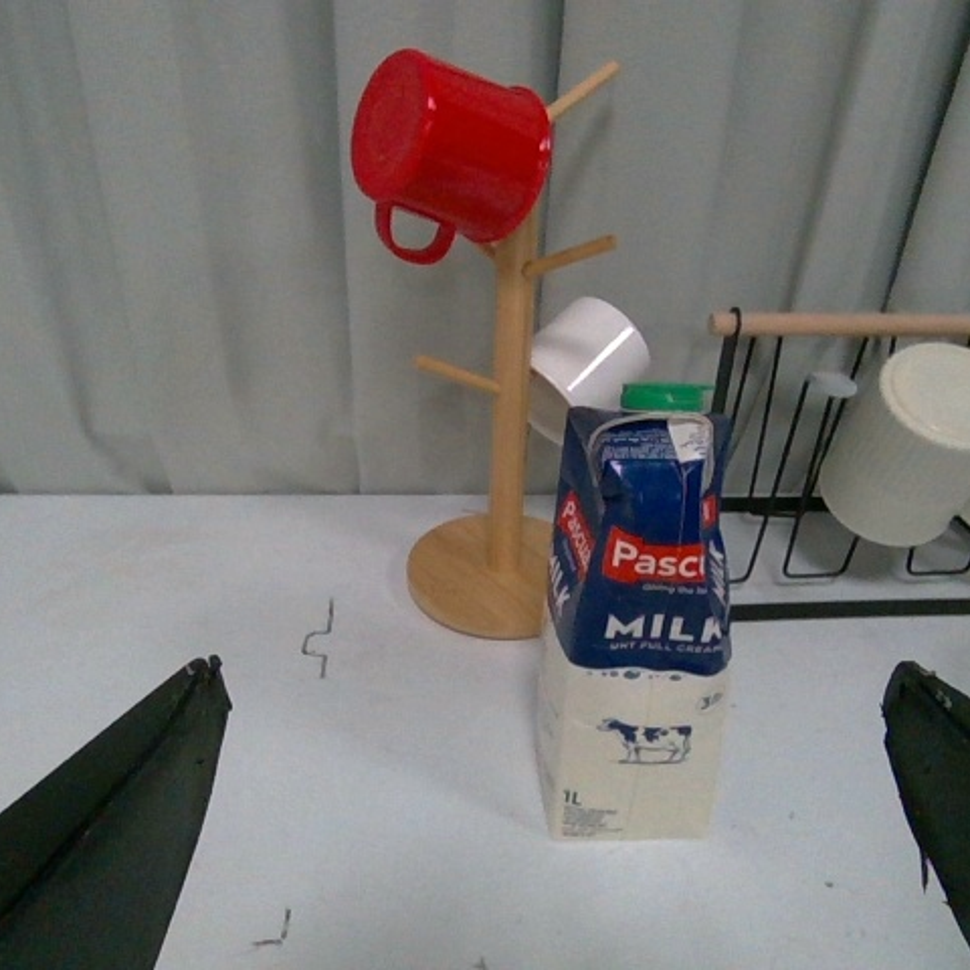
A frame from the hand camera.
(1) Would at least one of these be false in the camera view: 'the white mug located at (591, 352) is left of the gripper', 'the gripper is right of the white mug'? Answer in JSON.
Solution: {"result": "yes"}
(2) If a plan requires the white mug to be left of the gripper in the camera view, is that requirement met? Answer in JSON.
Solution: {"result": "no"}
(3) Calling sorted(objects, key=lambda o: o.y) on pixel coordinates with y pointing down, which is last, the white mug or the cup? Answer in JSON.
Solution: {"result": "the white mug"}
